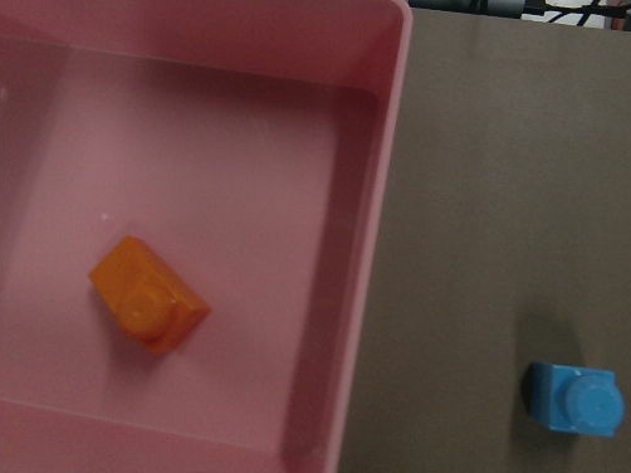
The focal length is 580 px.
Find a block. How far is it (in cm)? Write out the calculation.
Location: (155, 308)
Edges: (104, 257), (184, 337)
Apparent size = √((184 − 104)² + (337 − 257)²) = 113 px
Real size ≈ 6.3 cm
Depth = focal length × real size / apparent size = 580 × 6.3 / 113 = 32.3 cm
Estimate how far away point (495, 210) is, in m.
0.35
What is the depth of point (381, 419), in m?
0.32
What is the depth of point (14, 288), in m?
0.34
